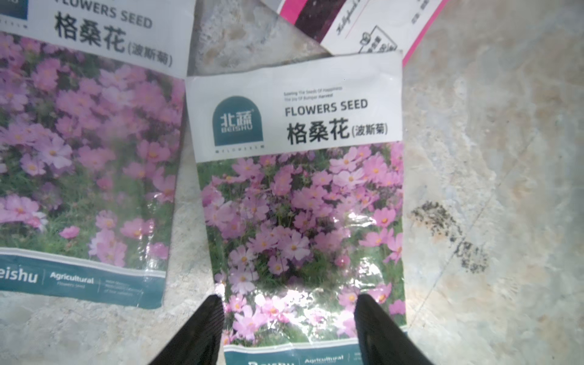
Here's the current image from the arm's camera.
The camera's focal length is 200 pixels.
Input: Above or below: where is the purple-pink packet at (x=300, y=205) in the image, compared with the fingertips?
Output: above
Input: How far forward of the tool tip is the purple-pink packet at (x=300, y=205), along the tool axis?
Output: 3.8 centimetres
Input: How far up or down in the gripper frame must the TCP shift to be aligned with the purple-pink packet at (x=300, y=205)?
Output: 2.5 centimetres up
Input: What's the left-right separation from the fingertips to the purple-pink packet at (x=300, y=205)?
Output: 0.7 centimetres right
